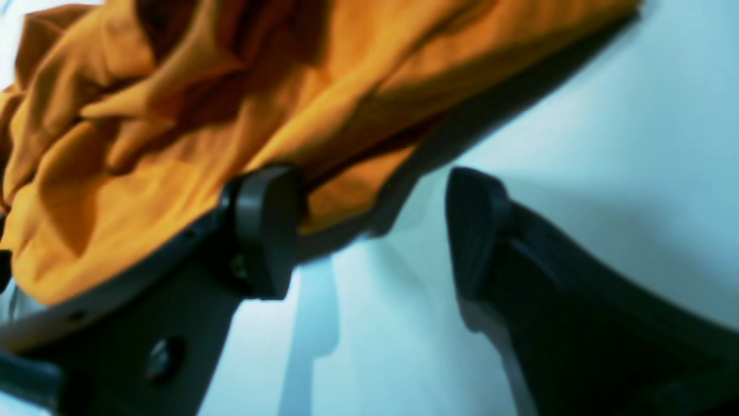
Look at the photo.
**farther from camera: the spot at pixel column 495, row 350 than the spot at pixel column 590, row 265?**
Yes.

**What's the range from the camera to the spot at pixel column 582, row 113? Tell me briefly.**
The depth is 10.2 centimetres.

**Compute the depth of the spot at pixel column 293, row 309 in camera coordinates. Tell me briefly.**
Around 13.0 centimetres.

